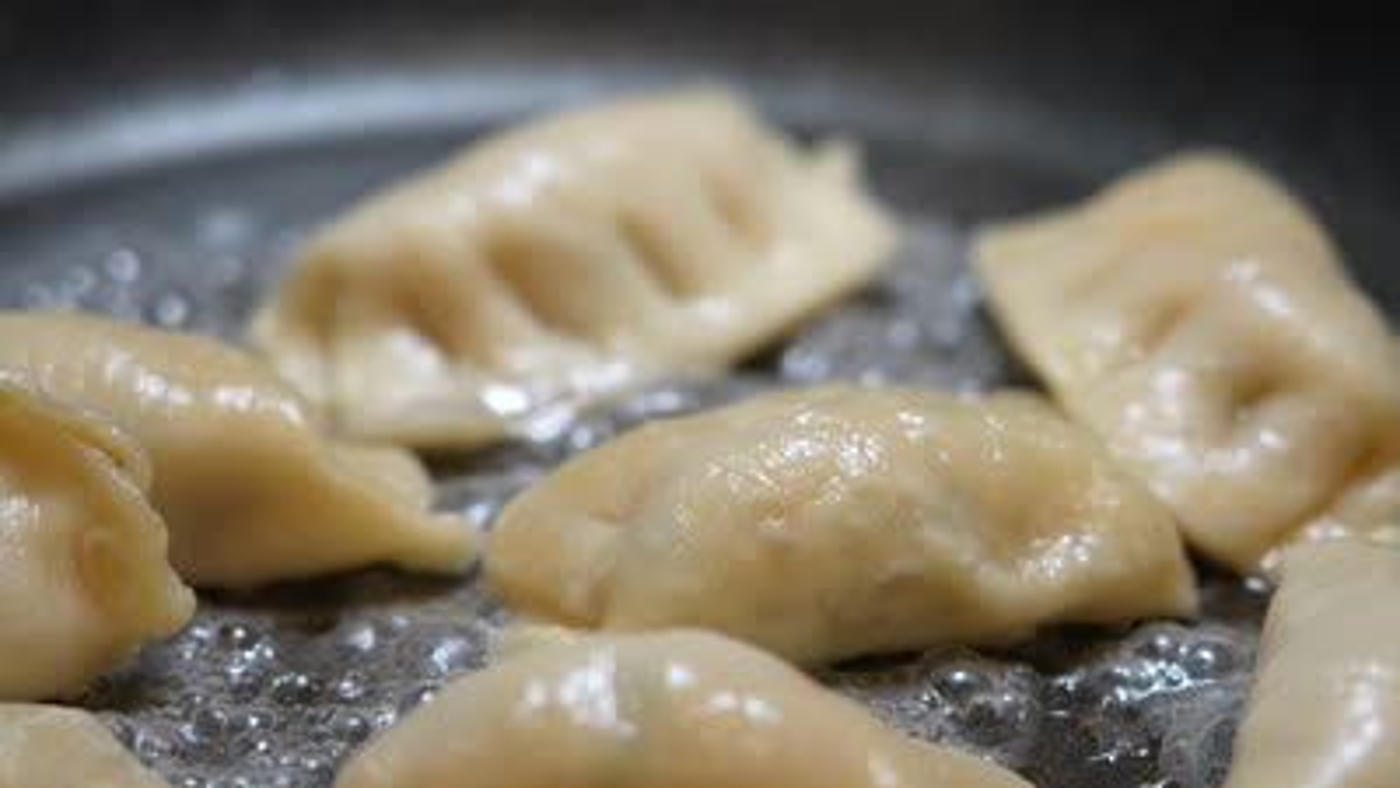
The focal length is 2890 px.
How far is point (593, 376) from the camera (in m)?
0.378
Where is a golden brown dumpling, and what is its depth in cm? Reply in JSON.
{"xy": [845, 527], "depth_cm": 31.8}
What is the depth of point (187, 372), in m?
0.331
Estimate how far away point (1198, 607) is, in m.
0.337
